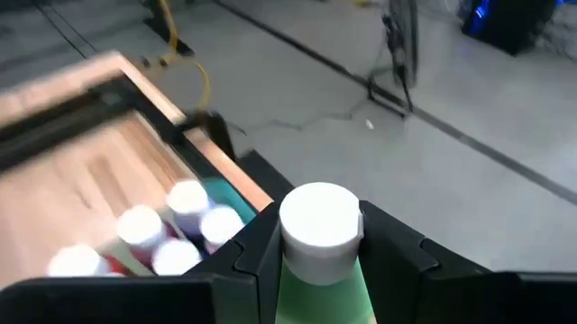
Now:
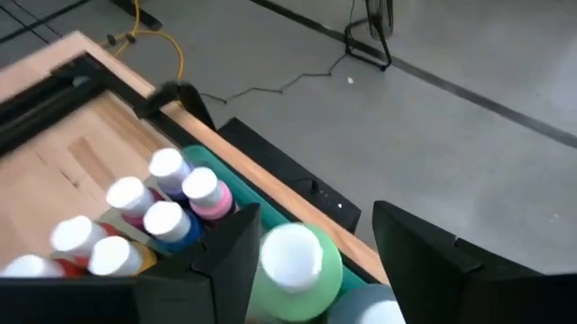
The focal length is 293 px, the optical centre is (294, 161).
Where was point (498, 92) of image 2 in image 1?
[520, 152]
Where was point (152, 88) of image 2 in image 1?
[180, 114]
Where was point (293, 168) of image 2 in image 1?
hidden
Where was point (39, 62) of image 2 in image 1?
[75, 77]
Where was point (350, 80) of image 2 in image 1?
[369, 124]
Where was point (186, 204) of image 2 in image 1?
[201, 245]
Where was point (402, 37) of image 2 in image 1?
[423, 86]
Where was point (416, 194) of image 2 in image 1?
hidden
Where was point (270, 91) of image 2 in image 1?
[289, 126]
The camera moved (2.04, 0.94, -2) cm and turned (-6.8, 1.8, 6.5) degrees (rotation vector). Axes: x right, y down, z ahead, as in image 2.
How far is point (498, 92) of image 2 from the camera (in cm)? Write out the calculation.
Match in image 1: (520, 152)
Lens distortion: small
Corrected for the turn = (520, 152) rotated by (6.8, -1.8, -6.5) degrees = (505, 93)
Parallax in x = 505 − 498 = 7 px, too small to triangulate
Estimated depth ≈ 149.4 cm
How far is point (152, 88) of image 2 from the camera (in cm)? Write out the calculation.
Match in image 1: (180, 114)
Lens distortion: small
Corrected for the turn = (180, 114) rotated by (6.8, -1.8, -6.5) degrees = (160, 91)
Parallax in x = 160 − 152 = 8 px, too small to triangulate
Estimated depth ≈ 42.3 cm
